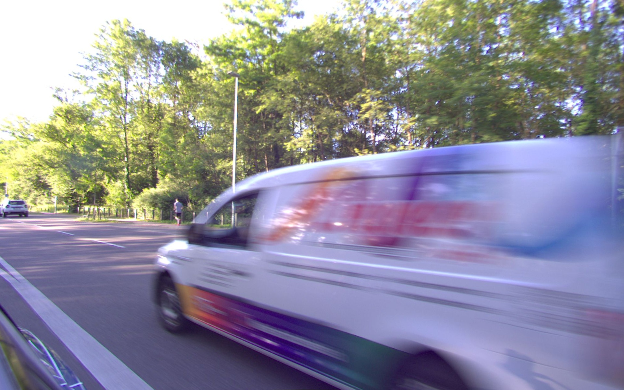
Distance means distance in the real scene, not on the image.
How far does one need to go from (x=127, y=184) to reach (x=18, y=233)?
1906 cm

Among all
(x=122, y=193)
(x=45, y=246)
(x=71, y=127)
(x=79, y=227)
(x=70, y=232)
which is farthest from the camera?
(x=71, y=127)

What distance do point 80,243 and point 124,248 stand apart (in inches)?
104

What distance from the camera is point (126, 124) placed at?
102ft

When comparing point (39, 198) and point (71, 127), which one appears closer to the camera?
point (71, 127)

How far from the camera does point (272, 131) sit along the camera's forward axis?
24.8 meters

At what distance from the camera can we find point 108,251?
10.1 m

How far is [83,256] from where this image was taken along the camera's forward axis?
9.15m

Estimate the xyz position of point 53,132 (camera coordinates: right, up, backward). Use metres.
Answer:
(-30.24, 7.15, -38.58)

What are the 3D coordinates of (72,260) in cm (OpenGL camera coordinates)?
(-605, -167, -834)

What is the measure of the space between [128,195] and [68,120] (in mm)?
15973

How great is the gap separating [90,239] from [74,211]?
3412cm

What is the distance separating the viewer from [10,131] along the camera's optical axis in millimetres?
60046

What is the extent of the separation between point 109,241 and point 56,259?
4.19 meters

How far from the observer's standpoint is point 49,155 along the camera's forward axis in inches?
1440

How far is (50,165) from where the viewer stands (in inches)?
1484

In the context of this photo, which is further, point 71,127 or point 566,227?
point 71,127

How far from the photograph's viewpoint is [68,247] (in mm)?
10789

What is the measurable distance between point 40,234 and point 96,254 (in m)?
8.81

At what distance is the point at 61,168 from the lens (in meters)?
37.7

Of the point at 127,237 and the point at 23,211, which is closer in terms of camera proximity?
the point at 127,237

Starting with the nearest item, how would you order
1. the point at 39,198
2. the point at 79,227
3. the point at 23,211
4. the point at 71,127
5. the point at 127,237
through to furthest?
the point at 127,237 → the point at 79,227 → the point at 23,211 → the point at 71,127 → the point at 39,198

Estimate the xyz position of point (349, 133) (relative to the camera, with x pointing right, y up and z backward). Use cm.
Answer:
(371, 517, -2849)
